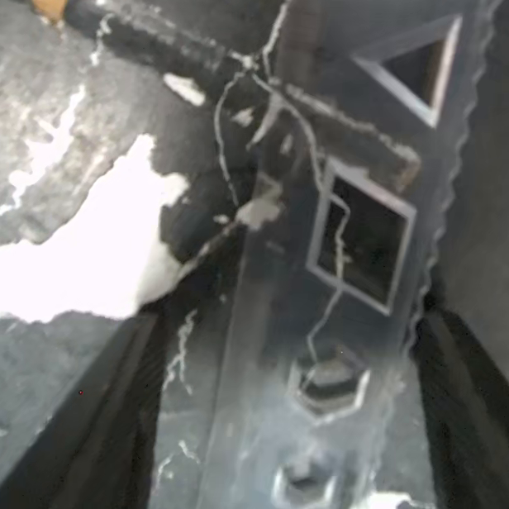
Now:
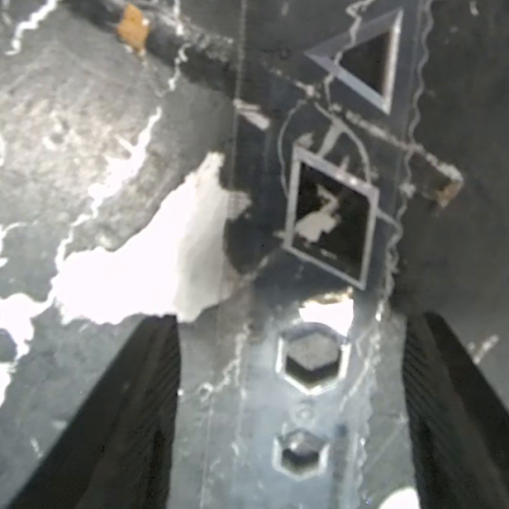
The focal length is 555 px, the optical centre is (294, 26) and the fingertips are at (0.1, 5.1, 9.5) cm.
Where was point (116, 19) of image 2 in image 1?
out of view
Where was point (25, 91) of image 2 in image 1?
out of view
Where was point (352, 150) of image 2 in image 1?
[295, 129]
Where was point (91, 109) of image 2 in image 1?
[7, 88]
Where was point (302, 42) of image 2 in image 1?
[236, 8]
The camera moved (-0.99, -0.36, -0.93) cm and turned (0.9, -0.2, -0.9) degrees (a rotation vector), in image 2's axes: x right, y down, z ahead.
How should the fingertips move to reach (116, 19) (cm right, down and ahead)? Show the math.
In image 1: out of view, so can't triangulate
Estimated depth ≈ 9.5 cm
Right of the camera = (x - centre x) · depth / focal length = (116 - 294) · 9.5 / 555 = -3.0 cm
Down from the camera = (y - centre y) · depth / focal length = (19 - 26) · 9.5 / 555 = -0.1 cm
From the fingertips = (right, down, depth) - fingertips = (-3.0, -0.1, 9.5) - (0.1, 5.1, 9.5) = (-3.1, -5.2, 0.0) cm
If I closed now, would that point be between the fingertips? no
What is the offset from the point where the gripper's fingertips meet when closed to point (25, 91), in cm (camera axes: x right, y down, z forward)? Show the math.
In image 1: out of view, so can't triangulate
Estimated depth ≈ 9.7 cm
Right of the camera = (x - centre x) · depth / focal length = (25 - 294) · 9.7 / 555 = -4.7 cm
Down from the camera = (y - centre y) · depth / focal length = (91 - 26) · 9.7 / 555 = 1.1 cm
From the fingertips = (right, down, depth) - fingertips = (-4.7, 1.1, 9.7) - (0.1, 5.1, 9.5) = (-4.8, -4.0, 0.2) cm
If I closed now, would that point be between the fingertips? no
